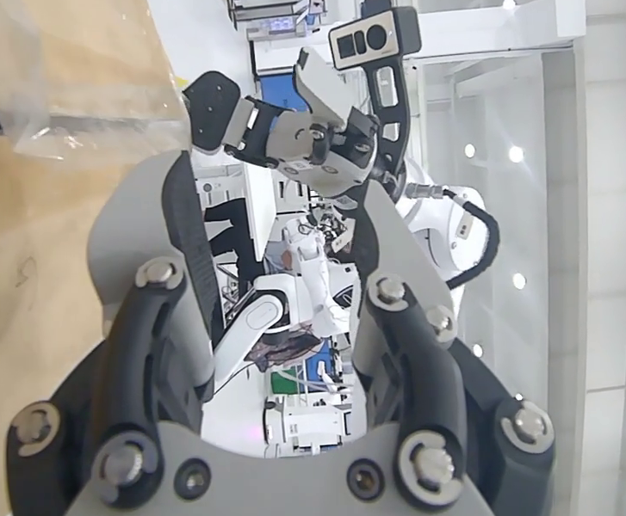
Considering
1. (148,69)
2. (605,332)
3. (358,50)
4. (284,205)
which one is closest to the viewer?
(148,69)

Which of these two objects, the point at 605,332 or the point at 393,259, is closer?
the point at 393,259

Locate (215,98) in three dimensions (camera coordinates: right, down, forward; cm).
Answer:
(-7.0, -11.6, 28.3)

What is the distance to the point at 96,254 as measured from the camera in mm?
91

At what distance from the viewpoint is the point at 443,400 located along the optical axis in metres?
0.073

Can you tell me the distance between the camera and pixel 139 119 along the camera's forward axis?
19.5 cm

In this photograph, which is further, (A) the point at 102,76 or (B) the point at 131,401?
(A) the point at 102,76

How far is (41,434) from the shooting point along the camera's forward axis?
6.9 cm

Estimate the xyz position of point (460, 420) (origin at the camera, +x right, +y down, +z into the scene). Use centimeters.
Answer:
(2.3, 2.6, 7.2)

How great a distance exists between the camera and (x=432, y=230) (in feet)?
1.125

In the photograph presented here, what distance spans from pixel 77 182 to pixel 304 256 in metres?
1.740

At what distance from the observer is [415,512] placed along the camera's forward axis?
63 mm

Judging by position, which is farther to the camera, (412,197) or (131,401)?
(412,197)

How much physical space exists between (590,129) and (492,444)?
5896 millimetres

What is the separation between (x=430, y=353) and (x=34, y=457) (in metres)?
0.069

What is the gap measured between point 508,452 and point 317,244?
183.3 centimetres

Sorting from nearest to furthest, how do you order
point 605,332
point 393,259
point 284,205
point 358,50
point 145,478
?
point 145,478
point 393,259
point 358,50
point 284,205
point 605,332

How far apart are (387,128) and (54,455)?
30.8 centimetres

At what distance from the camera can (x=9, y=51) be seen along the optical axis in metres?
0.106

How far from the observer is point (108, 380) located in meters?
0.070

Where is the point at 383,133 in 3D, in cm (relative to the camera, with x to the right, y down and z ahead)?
(5.8, -10.0, 32.7)

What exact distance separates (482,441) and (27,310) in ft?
0.434

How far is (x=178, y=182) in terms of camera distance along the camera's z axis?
0.346ft
